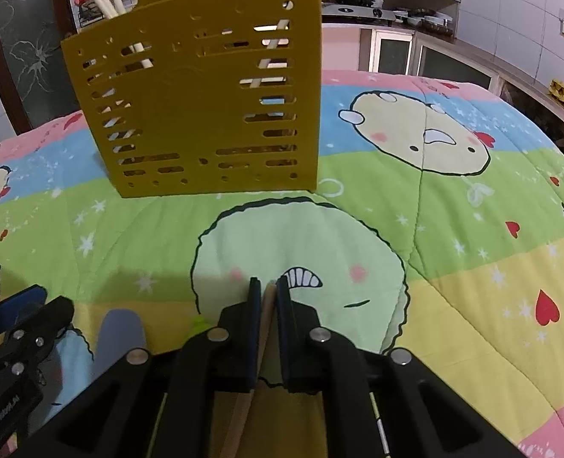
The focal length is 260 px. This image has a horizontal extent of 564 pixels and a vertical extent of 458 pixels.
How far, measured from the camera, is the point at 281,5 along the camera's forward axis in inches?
3.55

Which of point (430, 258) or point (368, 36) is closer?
point (430, 258)

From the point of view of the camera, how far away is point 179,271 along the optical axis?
5.23 inches

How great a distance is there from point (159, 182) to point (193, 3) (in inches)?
4.70

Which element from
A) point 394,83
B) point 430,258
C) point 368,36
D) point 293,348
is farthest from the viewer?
point 368,36

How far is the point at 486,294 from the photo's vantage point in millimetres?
112

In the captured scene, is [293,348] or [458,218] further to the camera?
[458,218]

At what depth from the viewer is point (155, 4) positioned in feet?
0.268

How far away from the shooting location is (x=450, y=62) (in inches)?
36.39

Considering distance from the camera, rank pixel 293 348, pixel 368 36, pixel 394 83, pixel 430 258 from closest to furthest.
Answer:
pixel 293 348 → pixel 430 258 → pixel 394 83 → pixel 368 36

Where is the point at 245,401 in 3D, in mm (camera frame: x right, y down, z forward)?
(-14, 73, 93)

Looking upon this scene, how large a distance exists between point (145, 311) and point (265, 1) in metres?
0.165

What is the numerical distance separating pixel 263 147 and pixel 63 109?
1657 millimetres

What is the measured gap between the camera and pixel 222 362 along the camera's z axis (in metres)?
0.071

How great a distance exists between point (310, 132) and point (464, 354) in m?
0.148

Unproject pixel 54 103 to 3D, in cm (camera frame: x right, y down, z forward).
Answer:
(-131.5, -71.6, 95.4)

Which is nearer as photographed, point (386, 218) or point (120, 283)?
point (120, 283)

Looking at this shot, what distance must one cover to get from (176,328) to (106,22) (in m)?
0.166

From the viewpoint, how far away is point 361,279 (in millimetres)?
129

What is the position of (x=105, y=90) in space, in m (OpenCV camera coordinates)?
(-0.103, -0.081, 0.113)

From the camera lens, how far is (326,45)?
0.979m

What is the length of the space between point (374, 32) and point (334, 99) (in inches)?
44.70

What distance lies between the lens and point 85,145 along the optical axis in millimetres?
227
